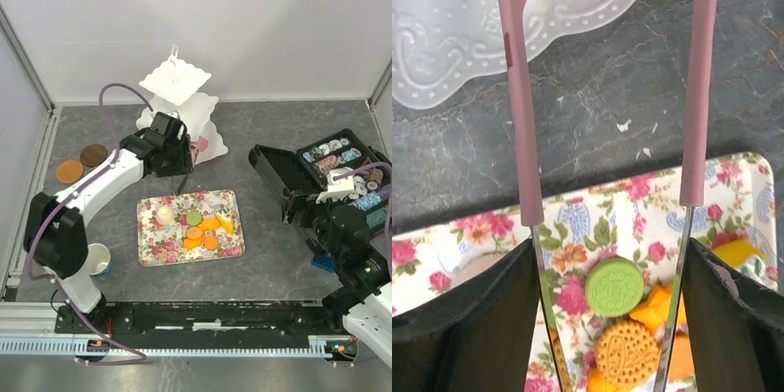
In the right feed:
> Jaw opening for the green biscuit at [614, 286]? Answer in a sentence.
The green biscuit at [614, 286] is approximately 4.4 cm in width.
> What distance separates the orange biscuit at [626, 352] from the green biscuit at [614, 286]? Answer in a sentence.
Measured point to point, the orange biscuit at [626, 352] and the green biscuit at [614, 286] are 5.2 cm apart.
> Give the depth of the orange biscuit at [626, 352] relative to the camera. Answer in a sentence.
The camera sees the orange biscuit at [626, 352] at a depth of 28.7 cm.
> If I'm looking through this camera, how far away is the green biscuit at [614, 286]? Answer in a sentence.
Seen from the camera, the green biscuit at [614, 286] lies at a depth of 28.2 cm.
